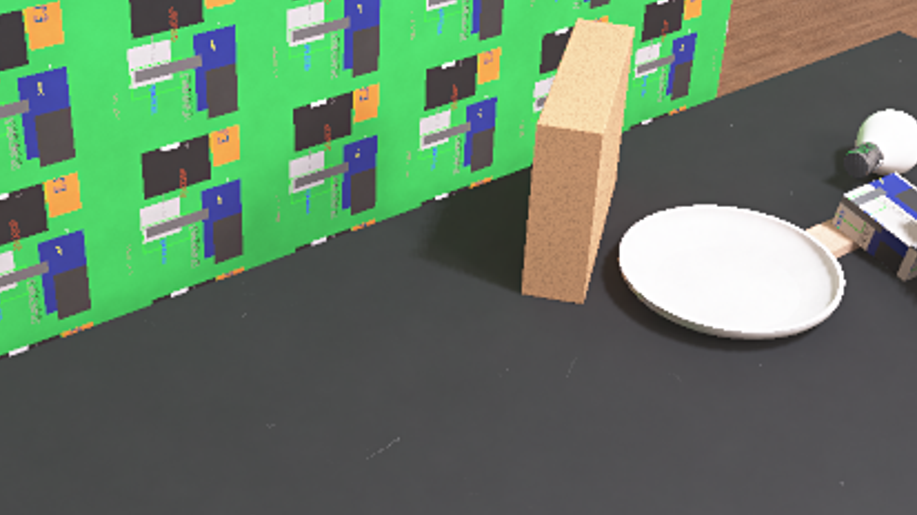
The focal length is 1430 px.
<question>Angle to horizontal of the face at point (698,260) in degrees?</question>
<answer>0</answer>
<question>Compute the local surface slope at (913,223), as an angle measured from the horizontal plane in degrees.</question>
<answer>10</answer>
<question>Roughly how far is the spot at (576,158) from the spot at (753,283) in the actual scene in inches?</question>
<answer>8</answer>
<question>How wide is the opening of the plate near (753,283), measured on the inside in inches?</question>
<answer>6</answer>
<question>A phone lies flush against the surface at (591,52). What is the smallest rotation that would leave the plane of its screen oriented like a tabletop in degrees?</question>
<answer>0</answer>
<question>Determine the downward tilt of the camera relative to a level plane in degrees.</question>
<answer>33</answer>
